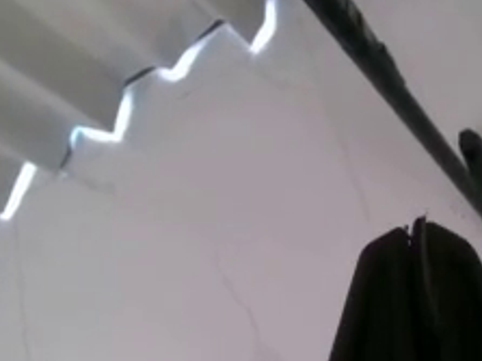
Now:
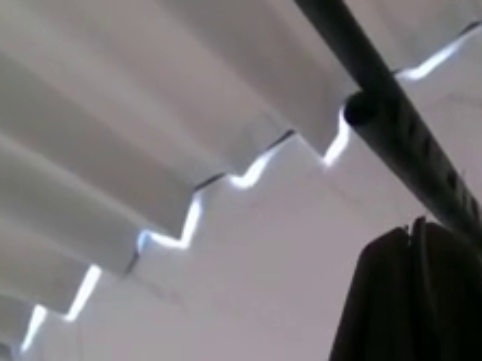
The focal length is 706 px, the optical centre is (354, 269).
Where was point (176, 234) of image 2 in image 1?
[108, 128]
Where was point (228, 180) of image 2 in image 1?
[158, 73]
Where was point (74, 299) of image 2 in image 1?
[9, 197]
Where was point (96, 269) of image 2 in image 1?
[30, 165]
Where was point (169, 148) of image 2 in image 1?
[97, 39]
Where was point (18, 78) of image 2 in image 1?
out of view
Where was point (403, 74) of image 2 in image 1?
out of view
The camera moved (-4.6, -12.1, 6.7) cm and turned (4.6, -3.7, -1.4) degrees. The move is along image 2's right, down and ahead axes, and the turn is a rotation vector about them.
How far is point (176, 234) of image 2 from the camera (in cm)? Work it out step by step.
In image 1: (108, 128)
Lens distortion: small
Without the rotation = (108, 128) rotated by (-4.6, 3.7, 1.4) degrees = (164, 183)
Parallax in y = 183 − 234 = -51 px
Pixels from centre = 183 − 269 = -86 px
Depth = (focal length × move down − pixels from centre × move ahead) / parallax = (706 × (-12.1) − (-86) × 6.7) / (-51) = (-8542.6 − (-576.2)) / (-51) = -7966.4 / (-51) = 156.2 cm
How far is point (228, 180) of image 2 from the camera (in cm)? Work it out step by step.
In image 1: (158, 73)
Lens distortion: small
Without the rotation = (158, 73) rotated by (-4.6, 3.7, 1.4) degrees = (213, 131)
Parallax in y = 131 − 180 = -49 px
Pixels from centre = 131 − 269 = -138 px
Depth = (focal length × move down − pixels from centre × move ahead) / parallax = (706 × (-12.1) − (-138) × 6.7) / (-49) = (-8542.6 − (-924.6)) / (-49) = -7618 / (-49) = 155.5 cm
